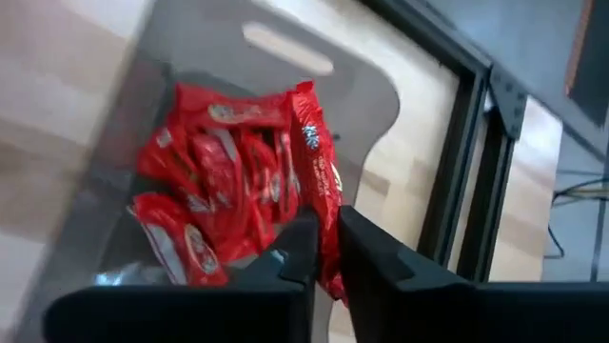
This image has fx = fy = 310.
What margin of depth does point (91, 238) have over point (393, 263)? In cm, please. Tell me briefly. That's about 11.7 cm.
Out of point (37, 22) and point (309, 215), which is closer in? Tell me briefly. point (309, 215)
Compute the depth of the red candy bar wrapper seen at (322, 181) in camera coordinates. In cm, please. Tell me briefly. Depth: 10.7 cm.
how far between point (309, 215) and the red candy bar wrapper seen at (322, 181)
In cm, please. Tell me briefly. It comes to 1.4 cm.
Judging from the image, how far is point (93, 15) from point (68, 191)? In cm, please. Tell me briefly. Roughly 11.3 cm.
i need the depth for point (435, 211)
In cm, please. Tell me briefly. It's 28.3 cm away.
